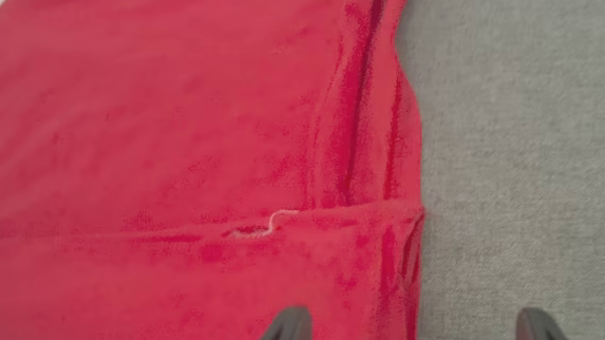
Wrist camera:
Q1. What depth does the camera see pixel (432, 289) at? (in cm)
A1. Pixel (432, 289) sits about 18.3 cm away.

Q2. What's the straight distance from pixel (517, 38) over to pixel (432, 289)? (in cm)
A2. Around 12.7 cm, point to point.

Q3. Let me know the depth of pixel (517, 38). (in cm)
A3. The camera is 23.2 cm from pixel (517, 38).

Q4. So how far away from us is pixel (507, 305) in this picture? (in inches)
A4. Roughly 6.7 in.

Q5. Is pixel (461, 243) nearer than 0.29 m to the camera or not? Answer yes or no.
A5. Yes.

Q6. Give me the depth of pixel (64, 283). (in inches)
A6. Depth: 9.0 in.

